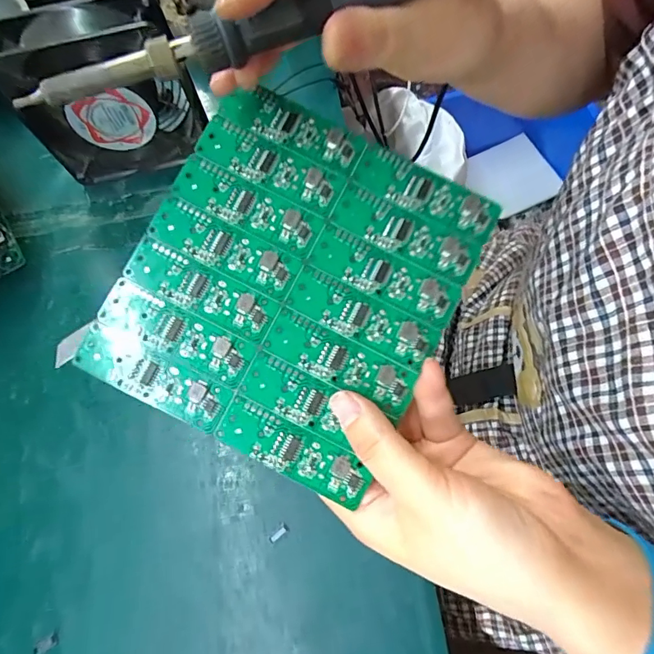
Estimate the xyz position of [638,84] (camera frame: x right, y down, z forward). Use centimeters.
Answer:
(15.5, -12.0, 22.0)

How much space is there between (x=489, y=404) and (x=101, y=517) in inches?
11.15

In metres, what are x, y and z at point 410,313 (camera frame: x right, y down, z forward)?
(0.037, -0.006, 0.197)

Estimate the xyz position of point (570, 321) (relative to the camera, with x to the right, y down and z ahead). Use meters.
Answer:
(0.124, -0.003, 0.226)

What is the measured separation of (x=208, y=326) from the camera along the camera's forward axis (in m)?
0.194

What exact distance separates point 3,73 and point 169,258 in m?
0.211

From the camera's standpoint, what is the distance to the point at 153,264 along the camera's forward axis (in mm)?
195

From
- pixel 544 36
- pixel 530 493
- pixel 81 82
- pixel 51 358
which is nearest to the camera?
pixel 81 82

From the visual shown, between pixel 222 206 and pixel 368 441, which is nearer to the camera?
pixel 368 441

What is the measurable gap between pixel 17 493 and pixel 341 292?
0.899ft

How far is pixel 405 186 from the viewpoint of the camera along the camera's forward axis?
20.3 centimetres

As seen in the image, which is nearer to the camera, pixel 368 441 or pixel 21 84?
pixel 368 441

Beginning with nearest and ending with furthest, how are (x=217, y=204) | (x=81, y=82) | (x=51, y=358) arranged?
1. (x=81, y=82)
2. (x=217, y=204)
3. (x=51, y=358)

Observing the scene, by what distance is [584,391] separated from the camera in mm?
212

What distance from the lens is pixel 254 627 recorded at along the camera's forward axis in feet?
0.858

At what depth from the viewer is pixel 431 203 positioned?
203 mm

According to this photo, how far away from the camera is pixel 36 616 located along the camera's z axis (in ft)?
0.893

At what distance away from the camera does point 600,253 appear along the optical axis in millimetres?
209

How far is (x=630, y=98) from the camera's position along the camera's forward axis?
225 millimetres

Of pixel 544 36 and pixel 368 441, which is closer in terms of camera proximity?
pixel 368 441

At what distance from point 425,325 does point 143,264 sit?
127 millimetres

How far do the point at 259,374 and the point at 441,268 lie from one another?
0.309ft

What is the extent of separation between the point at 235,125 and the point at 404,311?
11.4 centimetres
